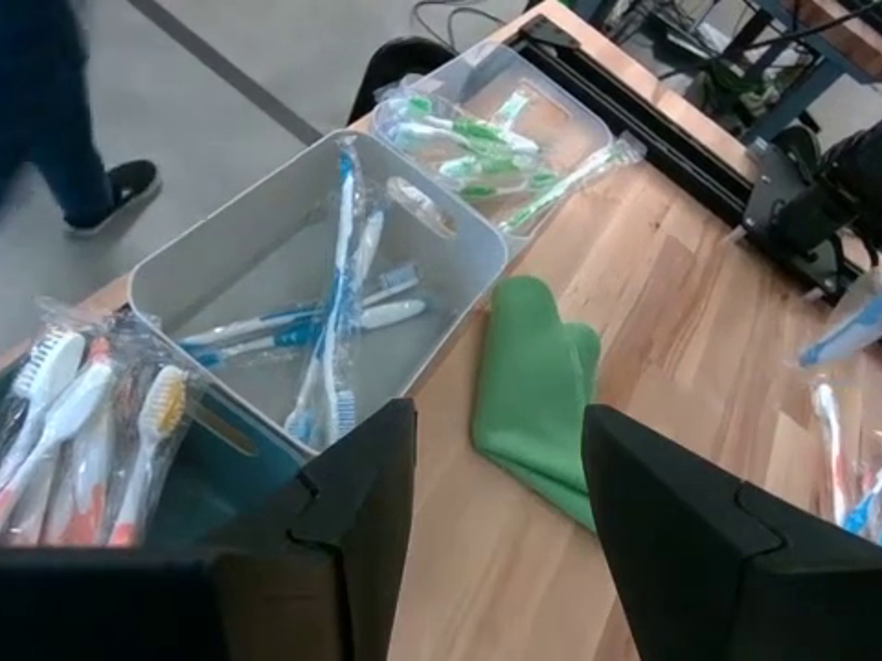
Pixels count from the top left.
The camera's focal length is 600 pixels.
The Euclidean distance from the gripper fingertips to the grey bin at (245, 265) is 11.6 in.
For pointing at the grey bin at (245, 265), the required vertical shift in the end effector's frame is down.
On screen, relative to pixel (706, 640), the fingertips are higher.
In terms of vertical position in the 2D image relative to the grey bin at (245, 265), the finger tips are further down.
